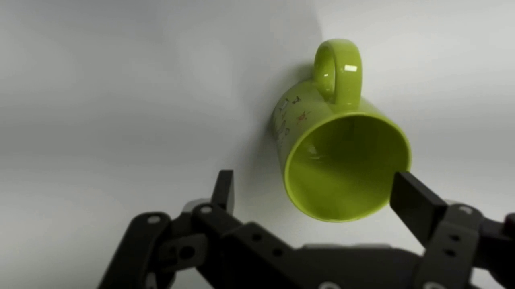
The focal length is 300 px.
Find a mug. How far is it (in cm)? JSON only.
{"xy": [345, 160], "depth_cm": 25.8}
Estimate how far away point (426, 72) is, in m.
0.265
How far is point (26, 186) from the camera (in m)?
0.297
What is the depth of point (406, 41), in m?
0.251
